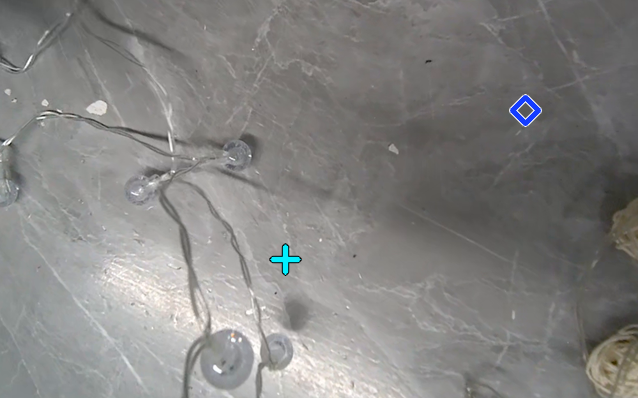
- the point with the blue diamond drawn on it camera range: 23.1 cm.
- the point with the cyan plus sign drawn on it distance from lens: 24.1 cm.
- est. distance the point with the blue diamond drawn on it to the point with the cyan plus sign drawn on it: 14.4 cm.
